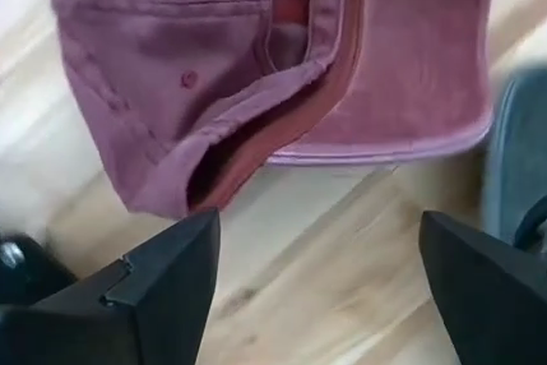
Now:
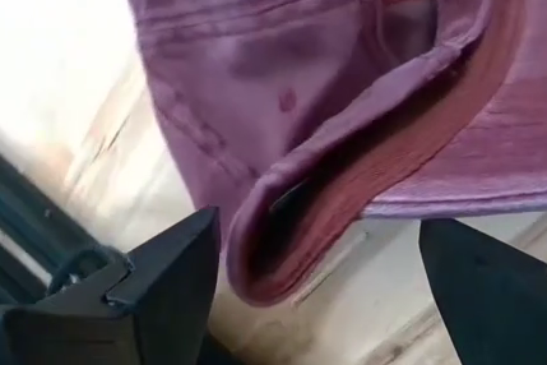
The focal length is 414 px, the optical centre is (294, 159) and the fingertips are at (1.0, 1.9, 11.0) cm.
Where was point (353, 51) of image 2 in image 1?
[247, 51]
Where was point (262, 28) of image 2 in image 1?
[179, 17]
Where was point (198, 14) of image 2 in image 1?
out of view
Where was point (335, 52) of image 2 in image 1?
[233, 49]
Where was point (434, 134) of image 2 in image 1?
[307, 117]
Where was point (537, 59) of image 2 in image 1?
[363, 81]
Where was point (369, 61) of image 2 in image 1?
[255, 61]
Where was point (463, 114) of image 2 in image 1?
[324, 107]
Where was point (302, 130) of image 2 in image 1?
[199, 104]
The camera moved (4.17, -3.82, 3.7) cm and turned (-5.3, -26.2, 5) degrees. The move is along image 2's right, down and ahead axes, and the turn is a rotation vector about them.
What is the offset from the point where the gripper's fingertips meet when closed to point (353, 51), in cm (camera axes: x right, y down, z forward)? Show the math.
Same point in image 1: (247, 51)
Lens distortion: small
Corrected for the turn = (247, 51) rotated by (5.3, 26.2, -5) degrees = (432, -2)
Disparity in x = 432 - 353 = 79 px
Pixels from centre = 432 - 294 = 138 px
Depth = (focal length * move right - pixels from centre * move ahead) / disparity = (414 * 4.17 - 138 * 3.7) / 79 = (1726.38 - 510.6) / 79 = 1215.78 / 79 = 15.4 cm
Right of the camera = (x - centre x) * depth / focal length = (353 - 294) * 15.4 / 414 = 2.2 cm
Down from the camera = (y - centre y) * depth / focal length = (51 - 159) * 15.4 / 414 = -4.0 cm
Offset = (right, down, depth) - fingertips = (2.2, -4.0, 15.4) - (1.0, 1.9, 11.0) = (1.2, -5.9, 4.4) cm
Between the fingers? no
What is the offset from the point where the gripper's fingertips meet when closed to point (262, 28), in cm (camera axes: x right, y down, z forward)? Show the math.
Same point in image 1: (179, 17)
Lens distortion: small
Corrected for the turn = (179, 17) rotated by (5.3, 26.2, -5) degrees = (357, -21)
Disparity in x = 357 - 262 = 95 px
Pixels from centre = 357 - 294 = 63 px
Depth = (focal length * move right - pixels from centre * move ahead) / disparity = (414 * 4.17 - 63 * 3.7) / 95 = (1726.38 - 233.1) / 95 = 1493.28 / 95 = 15.7 cm
Right of the camera = (x - centre x) * depth / focal length = (262 - 294) * 15.7 / 414 = -1.2 cm
Down from the camera = (y - centre y) * depth / focal length = (28 - 159) * 15.7 / 414 = -5.0 cm
Offset = (right, down, depth) - fingertips = (-1.2, -5.0, 15.7) - (1.0, 1.9, 11.0) = (-2.2, -6.9, 4.7) cm
Between the fingers? no
